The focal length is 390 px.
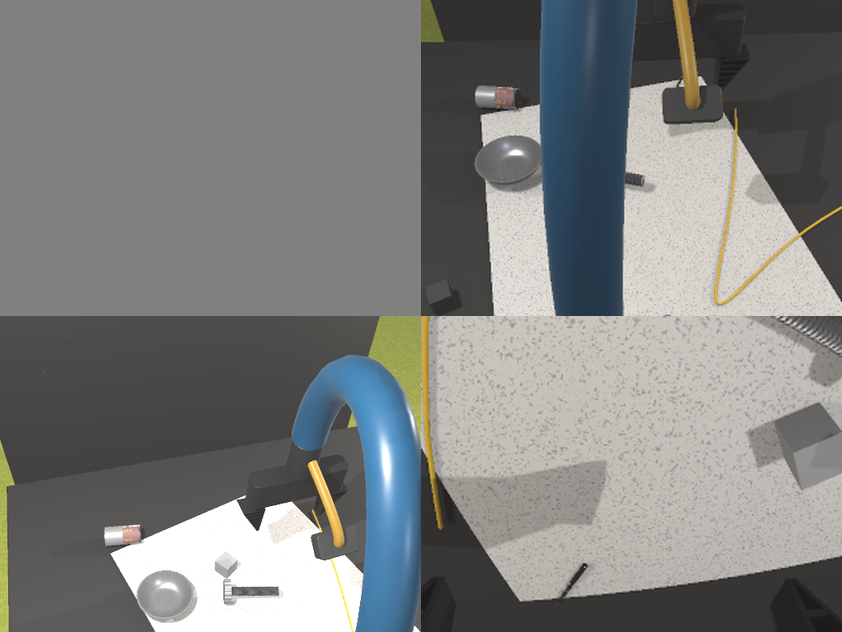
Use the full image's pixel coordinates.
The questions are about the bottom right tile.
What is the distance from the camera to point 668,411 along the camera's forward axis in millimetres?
181

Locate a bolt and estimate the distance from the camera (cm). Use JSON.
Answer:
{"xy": [831, 331], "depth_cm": 13.0}

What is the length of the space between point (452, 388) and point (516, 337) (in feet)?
0.13

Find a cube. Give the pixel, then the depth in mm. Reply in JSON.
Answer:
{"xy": [812, 444], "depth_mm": 165}

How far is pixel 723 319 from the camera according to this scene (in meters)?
0.15

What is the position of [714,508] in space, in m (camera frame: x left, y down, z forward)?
(-0.050, 0.021, 0.228)

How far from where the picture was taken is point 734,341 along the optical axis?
0.16 m

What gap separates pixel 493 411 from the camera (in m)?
0.17

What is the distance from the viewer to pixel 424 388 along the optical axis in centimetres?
15.7

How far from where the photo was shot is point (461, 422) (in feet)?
0.57

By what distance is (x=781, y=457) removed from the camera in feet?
0.67

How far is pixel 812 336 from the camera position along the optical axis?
5.27 inches

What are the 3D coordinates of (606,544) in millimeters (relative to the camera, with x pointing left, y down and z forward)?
(16, 45, 243)

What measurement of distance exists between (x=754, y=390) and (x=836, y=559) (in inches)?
7.34
